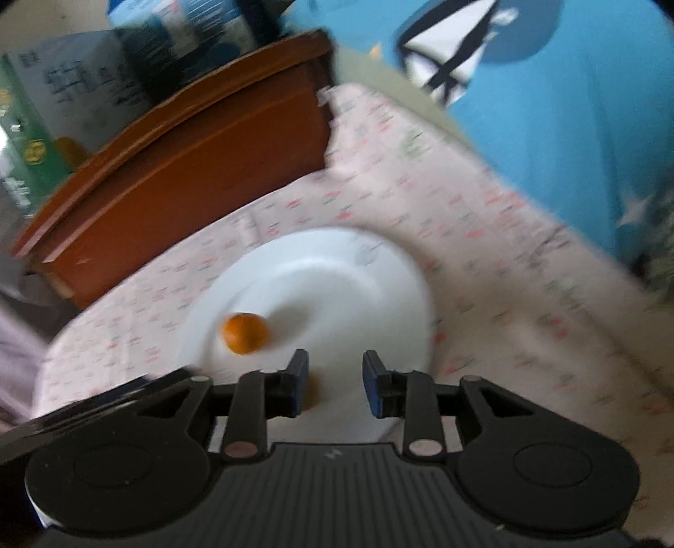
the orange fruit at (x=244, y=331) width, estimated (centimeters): 3.3
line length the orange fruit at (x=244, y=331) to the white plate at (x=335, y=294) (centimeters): 7.4
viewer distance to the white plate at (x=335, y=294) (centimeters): 23.8
